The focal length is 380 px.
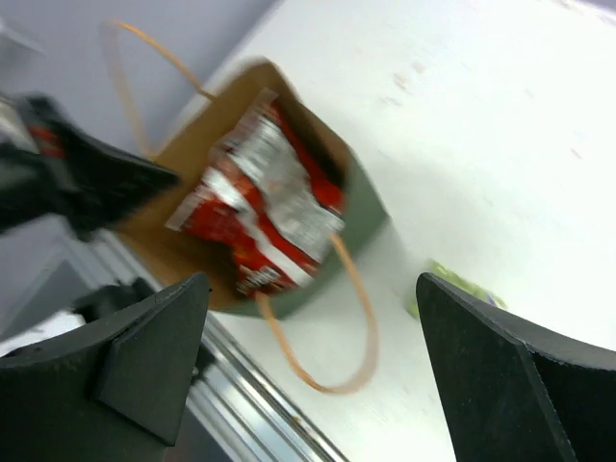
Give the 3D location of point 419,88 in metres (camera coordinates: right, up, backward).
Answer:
(0.155, 0.224, -0.566)

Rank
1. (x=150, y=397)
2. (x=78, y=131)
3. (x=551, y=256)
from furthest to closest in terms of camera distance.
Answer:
(x=551, y=256)
(x=78, y=131)
(x=150, y=397)

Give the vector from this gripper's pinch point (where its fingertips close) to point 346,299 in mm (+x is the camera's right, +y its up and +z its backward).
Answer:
(44, -68, -372)

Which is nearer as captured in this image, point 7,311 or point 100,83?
point 100,83

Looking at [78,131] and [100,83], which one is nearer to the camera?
[78,131]

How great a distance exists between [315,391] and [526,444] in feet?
1.518

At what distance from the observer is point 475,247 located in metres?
0.490

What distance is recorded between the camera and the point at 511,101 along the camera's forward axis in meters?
0.522

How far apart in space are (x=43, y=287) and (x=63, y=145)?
555 mm

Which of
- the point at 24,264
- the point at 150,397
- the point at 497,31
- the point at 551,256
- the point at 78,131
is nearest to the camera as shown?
the point at 150,397

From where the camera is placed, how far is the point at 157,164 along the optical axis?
33.4 centimetres

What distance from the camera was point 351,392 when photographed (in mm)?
492

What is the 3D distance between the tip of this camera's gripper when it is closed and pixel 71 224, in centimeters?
22.0

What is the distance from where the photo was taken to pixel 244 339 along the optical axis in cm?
54.9

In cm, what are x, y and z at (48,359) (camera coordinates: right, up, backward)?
(-4.7, -2.1, -6.5)

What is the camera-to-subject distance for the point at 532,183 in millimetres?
489

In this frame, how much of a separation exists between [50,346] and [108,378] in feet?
0.044

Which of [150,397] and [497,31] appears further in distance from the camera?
[497,31]

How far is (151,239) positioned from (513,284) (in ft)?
1.377

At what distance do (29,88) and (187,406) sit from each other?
50.4 centimetres

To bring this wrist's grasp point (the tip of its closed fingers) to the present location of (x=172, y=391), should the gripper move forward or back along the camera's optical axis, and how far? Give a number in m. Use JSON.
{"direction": "back", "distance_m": 0.038}

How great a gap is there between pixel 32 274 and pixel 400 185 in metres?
0.691

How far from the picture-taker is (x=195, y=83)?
0.685m

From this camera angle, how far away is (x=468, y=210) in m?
0.504

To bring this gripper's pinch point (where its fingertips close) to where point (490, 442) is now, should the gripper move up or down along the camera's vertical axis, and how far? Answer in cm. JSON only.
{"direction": "down", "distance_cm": 3.0}

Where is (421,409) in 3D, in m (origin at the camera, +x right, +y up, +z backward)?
(0.130, -0.213, -0.464)

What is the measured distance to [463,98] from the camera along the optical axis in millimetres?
543
